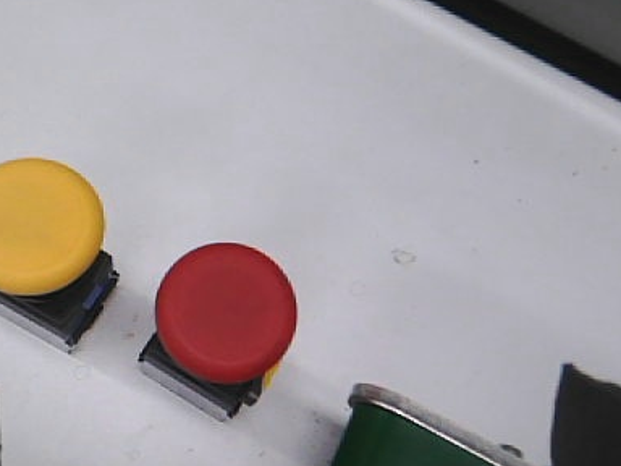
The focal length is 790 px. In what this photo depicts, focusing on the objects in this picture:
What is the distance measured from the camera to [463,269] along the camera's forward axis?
309 mm

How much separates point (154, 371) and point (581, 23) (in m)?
0.23

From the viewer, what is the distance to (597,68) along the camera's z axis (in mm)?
356

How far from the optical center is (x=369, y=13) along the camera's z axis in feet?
1.14

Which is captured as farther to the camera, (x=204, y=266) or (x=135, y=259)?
(x=135, y=259)

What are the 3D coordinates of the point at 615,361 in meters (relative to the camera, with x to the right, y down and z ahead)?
(0.116, 0.049, 0.308)

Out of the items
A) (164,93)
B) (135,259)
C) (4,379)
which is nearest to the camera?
(4,379)

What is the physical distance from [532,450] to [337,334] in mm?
81

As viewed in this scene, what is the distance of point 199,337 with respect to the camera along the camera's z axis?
8.00 inches

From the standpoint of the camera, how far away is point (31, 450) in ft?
0.83

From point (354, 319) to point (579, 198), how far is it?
113 millimetres

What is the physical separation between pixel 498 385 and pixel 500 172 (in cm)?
8.9

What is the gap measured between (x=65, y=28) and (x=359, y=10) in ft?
0.41

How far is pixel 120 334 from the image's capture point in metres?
0.27

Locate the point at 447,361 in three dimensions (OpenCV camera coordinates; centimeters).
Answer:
(5.0, 4.7, 29.3)

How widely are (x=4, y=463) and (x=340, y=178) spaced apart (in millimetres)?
159

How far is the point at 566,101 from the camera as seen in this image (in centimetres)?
35.1

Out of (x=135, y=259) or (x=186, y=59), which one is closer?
(x=135, y=259)

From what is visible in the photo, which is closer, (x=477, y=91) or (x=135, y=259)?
(x=135, y=259)

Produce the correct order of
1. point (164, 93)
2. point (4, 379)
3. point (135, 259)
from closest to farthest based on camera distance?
point (4, 379)
point (135, 259)
point (164, 93)

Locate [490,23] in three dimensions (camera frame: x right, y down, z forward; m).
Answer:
(0.079, -0.092, 0.356)

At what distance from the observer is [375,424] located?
0.695 feet

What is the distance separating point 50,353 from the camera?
0.27m
